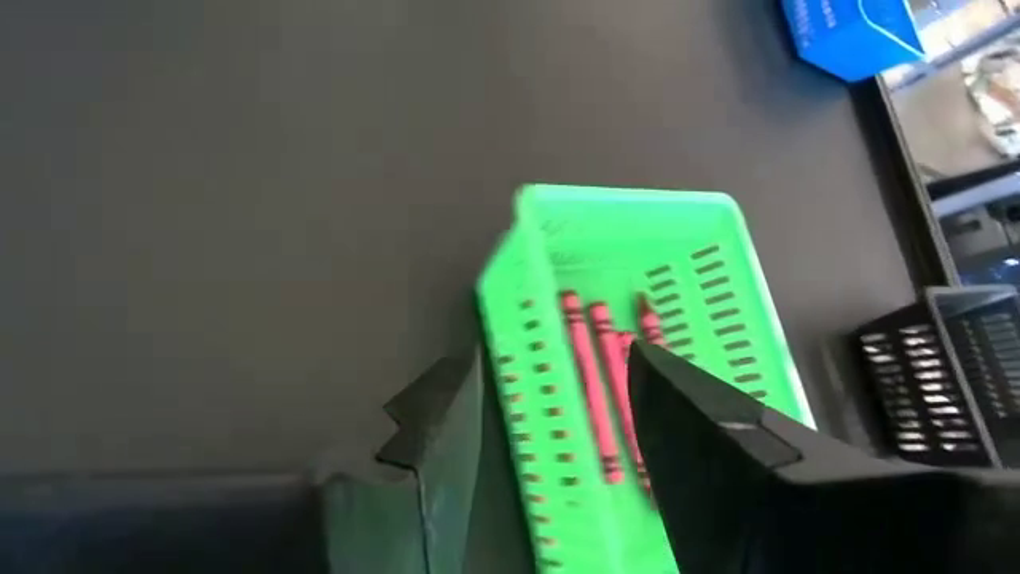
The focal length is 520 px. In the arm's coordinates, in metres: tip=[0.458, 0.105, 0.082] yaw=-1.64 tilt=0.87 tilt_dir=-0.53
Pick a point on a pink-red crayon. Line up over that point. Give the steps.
Pink-red crayon: pixel (582, 345)
Going straight down, the gripper lands at: (424, 425)
Error right in the image ≈ 0.064 m
Error up in the image ≈ 0.035 m
Image right, in the arm's axes = (cos(yaw), sin(yaw)) = (cos(-1.64), sin(-1.64)) = (-0.069, -0.998)
Image up, in the arm's axes = (-sin(yaw), cos(yaw)) = (0.998, -0.069)
Move = error right × image right + error up × image up = 0.064 × (-0.069, -0.998) + 0.035 × (0.998, -0.069) = (0.031, -0.066) m
Target = tip + move = (0.458, 0.105) + (0.031, -0.066) = (0.489, 0.039) m
Distance to move = √(0.031² + (-0.066)²) = 0.073 m
Lined up already (within 0.02 m)? 0.073 ≥ 0.02, so no
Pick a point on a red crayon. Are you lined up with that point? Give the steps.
Red crayon: pixel (649, 319)
Going straight down, the gripper lands at: (424, 425)
Error right in the image ≈ 0.105 m
Error up in the image ≈ 0.053 m
Image right, in the arm's axes = (cos(yaw), sin(yaw)) = (cos(-1.64), sin(-1.64)) = (-0.069, -0.998)
Image up, in the arm's axes = (-sin(yaw), cos(yaw)) = (0.998, -0.069)
Move = error right × image right + error up × image up = 0.105 × (-0.069, -0.998) + 0.053 × (0.998, -0.069) = (0.046, -0.108) m
Target = tip + move = (0.458, 0.105) + (0.046, -0.108) = (0.504, -0.003) m
Distance to move = √(0.046² + (-0.108)²) = 0.117 m
Lined up (within 0.02 m)? 0.117 ≥ 0.02, so no
